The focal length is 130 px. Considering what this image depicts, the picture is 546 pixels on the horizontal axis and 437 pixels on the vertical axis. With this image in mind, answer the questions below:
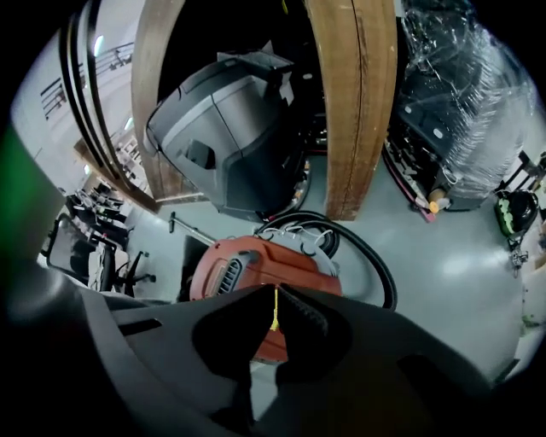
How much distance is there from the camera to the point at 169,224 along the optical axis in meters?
1.237

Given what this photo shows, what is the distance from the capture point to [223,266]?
0.221 metres

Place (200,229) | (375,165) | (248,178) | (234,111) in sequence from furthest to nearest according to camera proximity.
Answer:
1. (200,229)
2. (248,178)
3. (375,165)
4. (234,111)

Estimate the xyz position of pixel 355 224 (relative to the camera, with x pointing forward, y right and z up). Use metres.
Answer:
(0.606, 0.410, -0.024)

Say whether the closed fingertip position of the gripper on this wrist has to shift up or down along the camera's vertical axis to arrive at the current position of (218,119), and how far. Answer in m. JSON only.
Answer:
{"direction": "up", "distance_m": 0.310}

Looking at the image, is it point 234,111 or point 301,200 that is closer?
point 234,111

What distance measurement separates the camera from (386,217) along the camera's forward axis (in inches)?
22.41

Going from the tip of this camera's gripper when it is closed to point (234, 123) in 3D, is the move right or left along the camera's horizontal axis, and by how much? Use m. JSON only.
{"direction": "left", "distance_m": 0.104}

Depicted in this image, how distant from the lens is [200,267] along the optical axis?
23.6cm

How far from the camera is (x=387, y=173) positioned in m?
0.641

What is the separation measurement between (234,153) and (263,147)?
0.302 ft

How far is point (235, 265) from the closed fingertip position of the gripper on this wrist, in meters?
0.102

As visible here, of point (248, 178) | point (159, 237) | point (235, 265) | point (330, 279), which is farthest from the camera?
point (159, 237)

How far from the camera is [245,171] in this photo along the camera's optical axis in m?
0.422

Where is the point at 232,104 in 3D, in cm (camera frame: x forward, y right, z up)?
(24.9, -10.9, 28.6)

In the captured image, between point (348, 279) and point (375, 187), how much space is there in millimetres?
544

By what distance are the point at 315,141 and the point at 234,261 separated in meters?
0.939

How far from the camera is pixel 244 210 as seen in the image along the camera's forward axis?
703 millimetres

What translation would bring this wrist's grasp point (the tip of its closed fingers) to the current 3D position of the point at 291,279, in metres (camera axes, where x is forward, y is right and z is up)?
(0.094, 0.032, -0.046)

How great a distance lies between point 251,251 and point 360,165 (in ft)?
1.304

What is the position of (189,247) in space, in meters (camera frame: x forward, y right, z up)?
(0.334, -0.254, -0.084)

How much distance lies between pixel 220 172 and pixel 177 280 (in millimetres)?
1136

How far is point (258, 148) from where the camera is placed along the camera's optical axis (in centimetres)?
36.5

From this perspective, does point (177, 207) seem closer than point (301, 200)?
No

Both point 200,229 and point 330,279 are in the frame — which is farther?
point 200,229

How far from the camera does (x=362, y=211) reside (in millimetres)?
617

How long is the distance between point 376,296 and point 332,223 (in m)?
0.393
